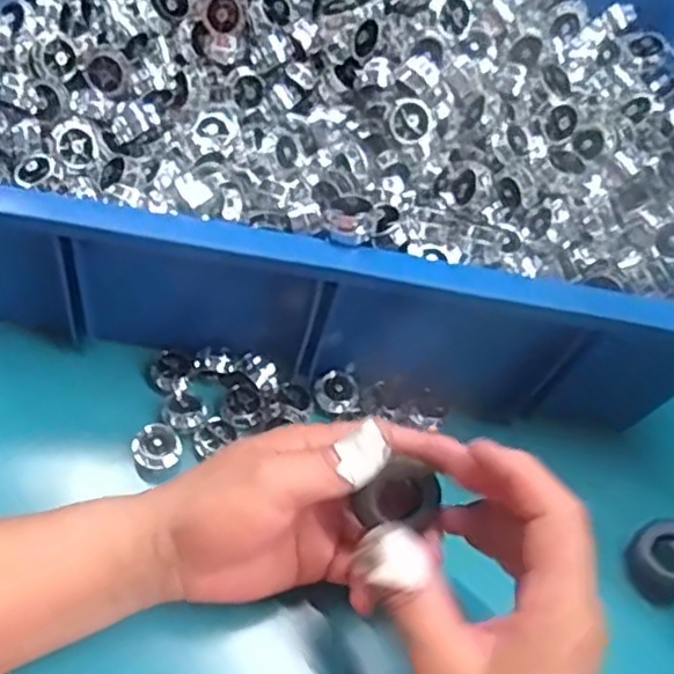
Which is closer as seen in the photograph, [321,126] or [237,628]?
[237,628]

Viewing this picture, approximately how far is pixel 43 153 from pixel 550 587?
0.328 m

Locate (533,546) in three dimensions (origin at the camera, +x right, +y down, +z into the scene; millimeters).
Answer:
(73, 81, 286)

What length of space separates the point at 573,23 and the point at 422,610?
15.72 inches

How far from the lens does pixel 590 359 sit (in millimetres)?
398

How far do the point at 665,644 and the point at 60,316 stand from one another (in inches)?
14.52

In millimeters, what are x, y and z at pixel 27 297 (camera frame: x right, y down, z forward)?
(-169, -21, 391)

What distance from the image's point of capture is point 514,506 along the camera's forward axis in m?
0.293

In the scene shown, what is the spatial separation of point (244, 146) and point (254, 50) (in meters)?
0.064

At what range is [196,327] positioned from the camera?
440mm

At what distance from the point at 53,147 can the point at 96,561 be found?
0.231 metres

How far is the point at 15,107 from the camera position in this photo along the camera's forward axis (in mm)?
412

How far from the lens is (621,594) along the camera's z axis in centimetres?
41.1

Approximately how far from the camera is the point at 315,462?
1.006ft

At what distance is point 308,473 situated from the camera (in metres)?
0.303

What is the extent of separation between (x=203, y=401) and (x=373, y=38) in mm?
219

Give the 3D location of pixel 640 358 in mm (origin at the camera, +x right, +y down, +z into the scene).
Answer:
(148, 15, 399)

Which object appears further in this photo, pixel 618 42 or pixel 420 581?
pixel 618 42

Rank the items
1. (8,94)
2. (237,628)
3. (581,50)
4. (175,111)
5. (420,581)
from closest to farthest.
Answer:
(420,581), (237,628), (8,94), (175,111), (581,50)

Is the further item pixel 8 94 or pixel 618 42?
pixel 618 42

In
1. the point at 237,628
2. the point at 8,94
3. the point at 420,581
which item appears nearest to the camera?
the point at 420,581

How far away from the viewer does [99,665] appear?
33.5 cm

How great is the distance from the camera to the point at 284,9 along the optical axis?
0.463m
